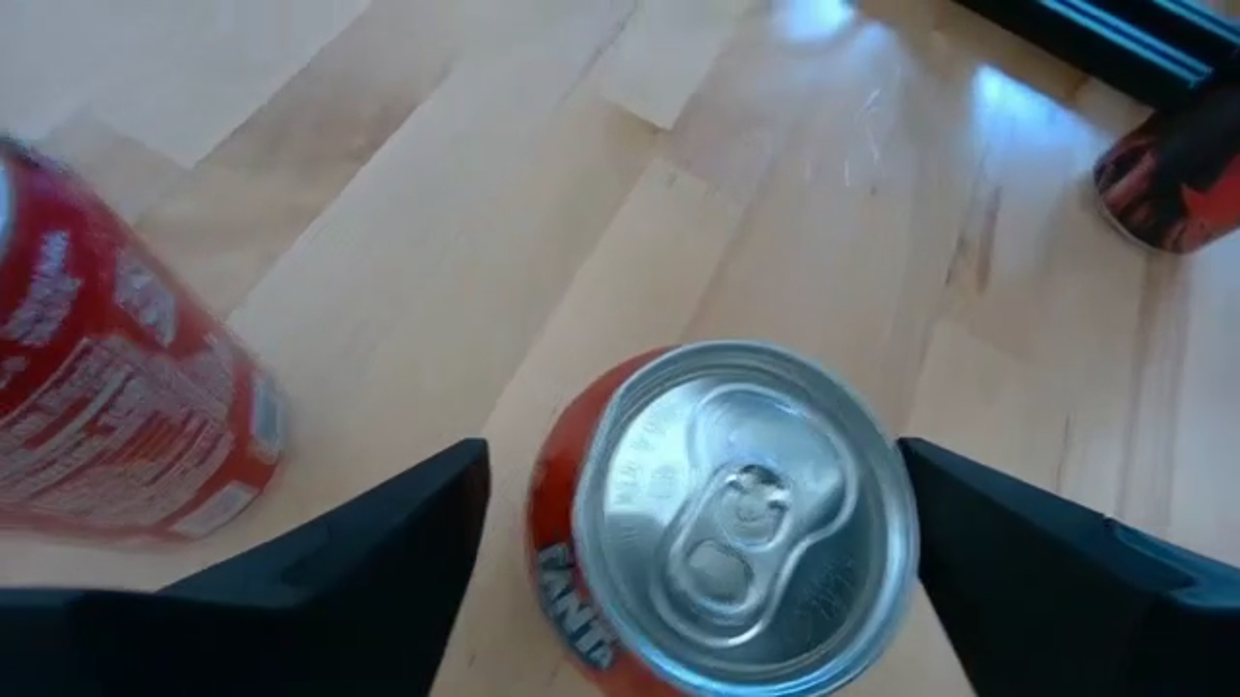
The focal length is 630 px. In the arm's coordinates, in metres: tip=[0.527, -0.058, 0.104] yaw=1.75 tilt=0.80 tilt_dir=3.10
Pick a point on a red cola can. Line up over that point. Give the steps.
Red cola can: pixel (140, 403)
Where the gripper would land: (683, 464)
Error right in the image: about -0.098 m
Error up in the image: about 0.012 m
Image right, in the arm's axes = (cos(yaw), sin(yaw)) = (cos(1.75), sin(1.75)) = (-0.178, 0.984)
Image up, in the arm's axes = (-sin(yaw), cos(yaw)) = (-0.984, -0.178)
Move = error right * image right + error up * image up = -0.098 * (-0.178, 0.984) + 0.012 * (-0.984, -0.178) = (0.006, -0.099) m
New position = tip + move = (0.527, -0.058) + (0.006, -0.099) = (0.533, -0.157) m
Length of the move = sqrt(0.006^2 + (-0.099)^2) = 0.099 m
Lined up before moving (within 0.02 m)? 0.099 >= 0.02, so no
